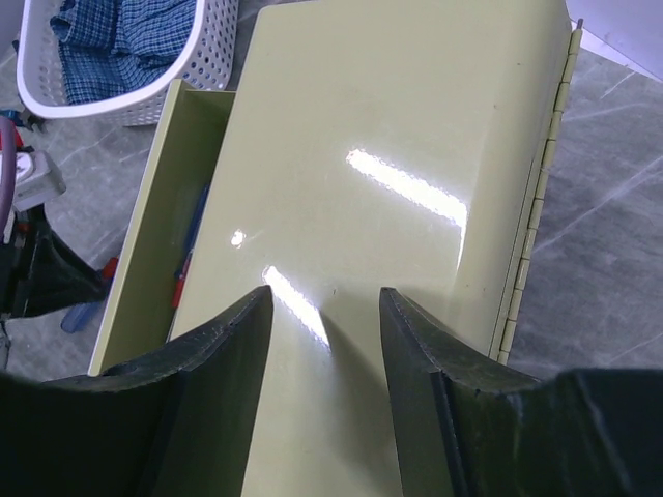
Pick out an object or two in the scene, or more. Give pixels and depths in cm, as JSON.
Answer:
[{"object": "white basket", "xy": [212, 53], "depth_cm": 39.3}, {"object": "olive chest", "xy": [394, 104], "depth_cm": 16.4}]

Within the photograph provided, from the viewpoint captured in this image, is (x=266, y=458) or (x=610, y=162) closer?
(x=266, y=458)

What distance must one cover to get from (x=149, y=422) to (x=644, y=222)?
0.35 meters

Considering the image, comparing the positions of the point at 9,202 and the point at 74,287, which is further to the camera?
the point at 74,287

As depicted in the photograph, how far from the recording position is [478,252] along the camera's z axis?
0.471 ft

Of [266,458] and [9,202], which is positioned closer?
[266,458]

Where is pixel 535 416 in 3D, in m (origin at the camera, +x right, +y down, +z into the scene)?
(0.019, 0.016, 0.038)

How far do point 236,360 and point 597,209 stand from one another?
31.0 centimetres

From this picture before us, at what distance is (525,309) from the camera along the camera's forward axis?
31.6 centimetres

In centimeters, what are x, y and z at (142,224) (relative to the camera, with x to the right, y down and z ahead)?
(-13.8, -1.6, 28.4)

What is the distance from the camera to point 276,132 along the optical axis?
7.48 inches

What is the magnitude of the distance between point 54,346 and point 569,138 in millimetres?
579

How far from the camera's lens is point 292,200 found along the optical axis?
0.18 metres

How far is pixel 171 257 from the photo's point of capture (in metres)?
0.31

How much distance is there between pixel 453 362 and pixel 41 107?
0.49m

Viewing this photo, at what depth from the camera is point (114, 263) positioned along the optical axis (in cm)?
44.4

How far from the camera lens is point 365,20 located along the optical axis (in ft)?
0.58

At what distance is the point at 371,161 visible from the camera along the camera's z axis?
0.17 m
